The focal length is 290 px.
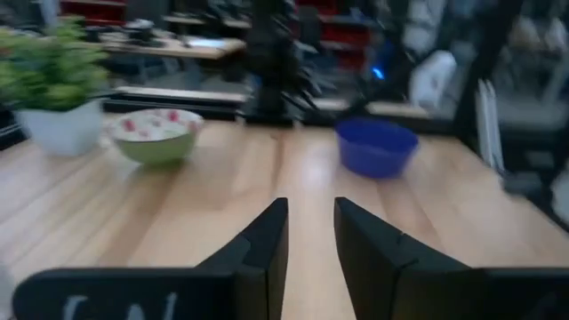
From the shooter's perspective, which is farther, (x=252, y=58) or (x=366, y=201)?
(x=252, y=58)

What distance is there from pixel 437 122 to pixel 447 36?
0.531ft

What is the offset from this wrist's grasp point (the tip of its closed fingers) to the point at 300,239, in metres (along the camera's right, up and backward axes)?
(0.003, -0.057, -0.176)

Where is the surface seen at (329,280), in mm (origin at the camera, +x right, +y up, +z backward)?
(36, -100, -244)

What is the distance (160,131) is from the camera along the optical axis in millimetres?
429

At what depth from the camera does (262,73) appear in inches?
19.79

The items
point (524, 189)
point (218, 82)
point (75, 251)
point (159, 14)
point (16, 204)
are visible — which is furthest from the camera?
point (159, 14)

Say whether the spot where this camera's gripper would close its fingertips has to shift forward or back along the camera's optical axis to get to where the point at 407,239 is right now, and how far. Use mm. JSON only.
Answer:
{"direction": "back", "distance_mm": 39}

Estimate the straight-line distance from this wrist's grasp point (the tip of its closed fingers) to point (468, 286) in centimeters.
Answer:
7.3

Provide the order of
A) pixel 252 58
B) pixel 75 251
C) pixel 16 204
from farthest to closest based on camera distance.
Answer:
pixel 252 58, pixel 16 204, pixel 75 251

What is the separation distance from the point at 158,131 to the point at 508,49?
1.884 feet

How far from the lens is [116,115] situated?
0.546 m

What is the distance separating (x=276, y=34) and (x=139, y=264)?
381 millimetres

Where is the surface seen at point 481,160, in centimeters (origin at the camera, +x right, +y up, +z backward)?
(32.2, 0.4, -47.2)

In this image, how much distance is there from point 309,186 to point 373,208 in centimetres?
8.4

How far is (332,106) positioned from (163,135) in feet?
1.150

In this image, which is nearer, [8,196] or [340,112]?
[8,196]

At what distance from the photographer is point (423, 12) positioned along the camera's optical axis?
3.070m

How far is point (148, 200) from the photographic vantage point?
0.325 meters

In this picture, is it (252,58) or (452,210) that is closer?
(452,210)

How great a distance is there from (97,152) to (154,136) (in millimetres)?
84

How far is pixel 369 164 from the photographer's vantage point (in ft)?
1.263

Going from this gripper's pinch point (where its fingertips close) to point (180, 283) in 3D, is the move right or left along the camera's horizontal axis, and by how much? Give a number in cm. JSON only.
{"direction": "left", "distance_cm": 2.3}

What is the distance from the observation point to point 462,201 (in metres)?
0.363

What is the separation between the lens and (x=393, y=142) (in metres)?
0.448

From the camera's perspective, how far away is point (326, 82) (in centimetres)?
368.7

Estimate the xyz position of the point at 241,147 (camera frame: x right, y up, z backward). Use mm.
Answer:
(-72, 25, -460)
